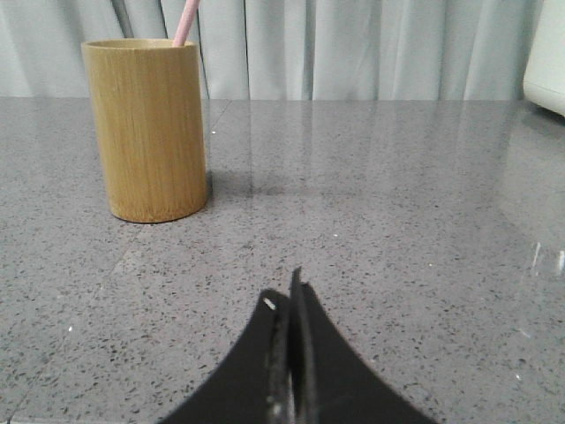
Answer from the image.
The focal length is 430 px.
1. Would the bamboo holder go between two walls 17 centimeters apart?
yes
2. What's the span of the bamboo holder along its longest direction? Answer in cm. Round it. Use a full sentence.
The estimated length of the bamboo holder is 15 centimeters.
3. How far does the bamboo holder lie from the point of view of this shot? Answer in cm. Round it. Use a full sentence.
From where the picture was taken, the bamboo holder is about 31 centimeters away.
